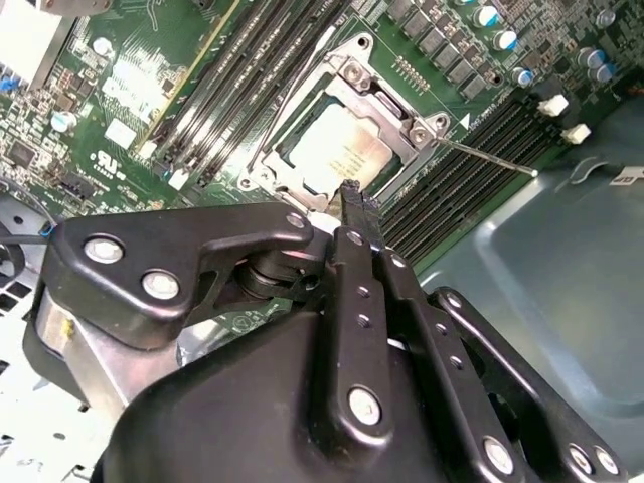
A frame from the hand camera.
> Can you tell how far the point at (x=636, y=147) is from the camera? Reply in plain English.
Measured from the camera, the point at (x=636, y=147) is 181 millimetres away.
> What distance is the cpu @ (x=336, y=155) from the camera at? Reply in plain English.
The cpu @ (x=336, y=155) is at a depth of 206 millimetres.
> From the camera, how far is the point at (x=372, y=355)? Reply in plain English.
In this image, the depth of the point at (x=372, y=355) is roughly 74 millimetres.
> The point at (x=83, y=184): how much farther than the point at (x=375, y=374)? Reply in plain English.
The point at (x=83, y=184) is farther from the camera than the point at (x=375, y=374) by 152 millimetres.
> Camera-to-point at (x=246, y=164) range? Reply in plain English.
From the lens, the point at (x=246, y=164) is about 216 millimetres away.
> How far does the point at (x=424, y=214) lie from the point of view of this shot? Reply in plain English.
The estimated depth of the point at (x=424, y=214) from the camera is 229 millimetres.
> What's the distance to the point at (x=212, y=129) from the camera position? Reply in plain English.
Relative to the camera, the point at (x=212, y=129) sits at a depth of 204 millimetres.
